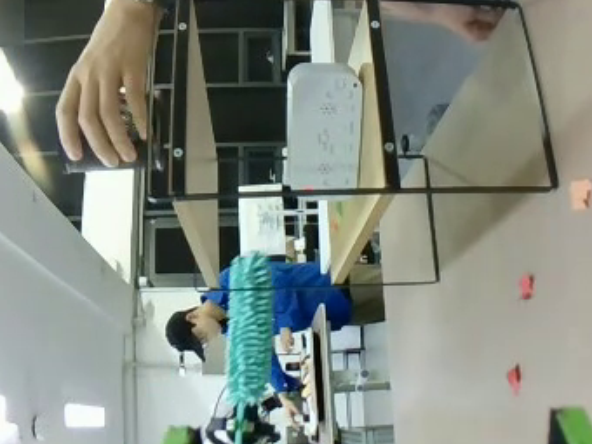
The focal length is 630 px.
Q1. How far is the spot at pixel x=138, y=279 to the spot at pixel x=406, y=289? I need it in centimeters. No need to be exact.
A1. 480

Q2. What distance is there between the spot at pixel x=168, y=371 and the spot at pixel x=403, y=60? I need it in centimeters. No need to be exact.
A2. 407

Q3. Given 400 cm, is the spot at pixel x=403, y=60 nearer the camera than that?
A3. yes

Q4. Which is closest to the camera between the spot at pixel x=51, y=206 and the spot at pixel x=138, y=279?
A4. spot at pixel x=51, y=206

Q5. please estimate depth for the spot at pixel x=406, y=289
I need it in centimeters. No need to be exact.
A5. 112

